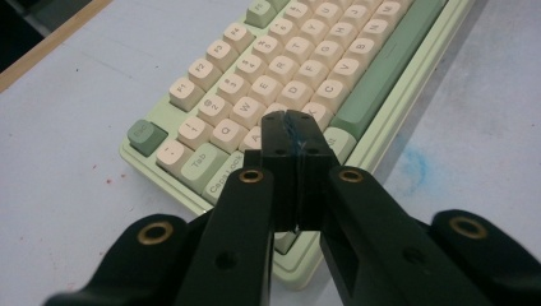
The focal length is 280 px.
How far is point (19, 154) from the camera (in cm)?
24.8
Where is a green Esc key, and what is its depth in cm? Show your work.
Position in the image: (147, 135)
Edges: (136, 148), (154, 124)
Span in the image = sqrt((154 - 136)^2 + (148 - 124)^2) = 30 px
Actual span: about 1.7 cm
Depth = focal length * actual span / span in the image = 280 * 1.7 / 30 = 15.9 cm
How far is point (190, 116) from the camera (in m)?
0.179
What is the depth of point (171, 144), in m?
0.161
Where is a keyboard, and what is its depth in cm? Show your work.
Position in the image: (333, 60)
Edges: (128, 132), (441, 54)
Span in the image = sqrt((441 - 128)^2 + (132 - 54)^2) = 323 px
Actual span: about 20.0 cm
Depth = focal length * actual span / span in the image = 280 * 20.0 / 323 = 17.3 cm
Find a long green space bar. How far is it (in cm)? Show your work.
Position in the image: (352, 119)
Edges: (377, 56), (401, 71)
Span in the image = sqrt((401 - 377)^2 + (71 - 56)^2) = 28 px
Actual span: about 1.6 cm
Depth = focal length * actual span / span in the image = 280 * 1.6 / 28 = 16.0 cm
